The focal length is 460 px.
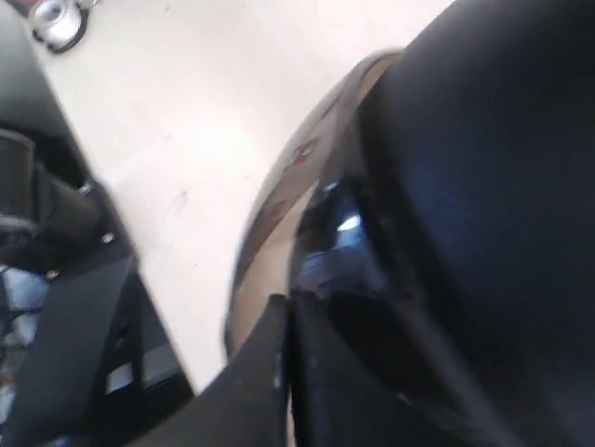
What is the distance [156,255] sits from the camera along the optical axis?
1.682 feet

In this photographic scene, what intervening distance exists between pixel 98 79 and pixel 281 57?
9.53 inches

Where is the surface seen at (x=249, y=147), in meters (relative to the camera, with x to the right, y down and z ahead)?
(-0.054, -0.067, 0.536)

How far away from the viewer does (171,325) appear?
0.483m

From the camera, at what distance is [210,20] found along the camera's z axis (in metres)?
0.605

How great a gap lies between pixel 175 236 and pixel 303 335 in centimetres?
44.5

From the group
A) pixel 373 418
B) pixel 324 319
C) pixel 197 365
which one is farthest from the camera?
pixel 197 365

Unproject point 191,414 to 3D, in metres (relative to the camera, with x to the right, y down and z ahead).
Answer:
(-0.015, 0.030, 0.067)

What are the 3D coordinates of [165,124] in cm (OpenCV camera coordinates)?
(-16.0, -9.9, 56.4)

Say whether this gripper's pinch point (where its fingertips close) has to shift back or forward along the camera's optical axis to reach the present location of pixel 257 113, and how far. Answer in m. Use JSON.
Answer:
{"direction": "forward", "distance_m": 0.429}

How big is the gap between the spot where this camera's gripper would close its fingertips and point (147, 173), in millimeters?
467

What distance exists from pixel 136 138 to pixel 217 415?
0.543 meters

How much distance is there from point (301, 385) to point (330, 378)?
0.46 inches

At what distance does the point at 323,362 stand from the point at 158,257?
0.458 meters

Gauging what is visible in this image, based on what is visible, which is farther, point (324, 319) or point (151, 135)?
point (151, 135)

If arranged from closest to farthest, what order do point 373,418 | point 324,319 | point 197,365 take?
point 373,418, point 324,319, point 197,365

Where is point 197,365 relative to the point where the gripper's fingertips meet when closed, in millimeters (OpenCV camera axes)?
(-98, 129, 344)

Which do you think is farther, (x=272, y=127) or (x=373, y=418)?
(x=272, y=127)

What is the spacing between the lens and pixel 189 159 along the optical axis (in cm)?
54.4

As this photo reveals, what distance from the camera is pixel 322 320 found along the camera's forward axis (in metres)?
0.100

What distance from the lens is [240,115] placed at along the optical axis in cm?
55.2

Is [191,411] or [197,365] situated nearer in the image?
[191,411]

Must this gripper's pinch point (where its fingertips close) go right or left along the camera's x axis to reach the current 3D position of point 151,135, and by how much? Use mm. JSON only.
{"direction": "left", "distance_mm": 176}

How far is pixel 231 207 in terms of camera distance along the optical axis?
0.516m

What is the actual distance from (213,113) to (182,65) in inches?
3.34

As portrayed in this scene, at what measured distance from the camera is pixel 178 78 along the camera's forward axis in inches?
22.95

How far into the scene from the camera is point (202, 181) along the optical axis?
53.2 cm
